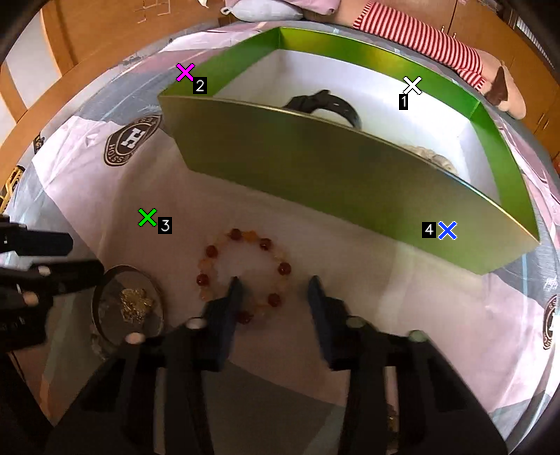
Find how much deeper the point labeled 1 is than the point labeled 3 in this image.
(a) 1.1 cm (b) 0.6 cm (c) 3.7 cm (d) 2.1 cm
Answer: (c)
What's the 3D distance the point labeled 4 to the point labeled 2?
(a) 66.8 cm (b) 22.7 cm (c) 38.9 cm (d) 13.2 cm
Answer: (c)
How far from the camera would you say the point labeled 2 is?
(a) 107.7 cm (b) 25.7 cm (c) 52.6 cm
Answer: (b)
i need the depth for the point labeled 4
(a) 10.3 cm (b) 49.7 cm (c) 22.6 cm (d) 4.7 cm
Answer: (a)
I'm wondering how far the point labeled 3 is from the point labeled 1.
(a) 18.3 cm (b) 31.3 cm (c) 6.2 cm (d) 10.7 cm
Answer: (b)
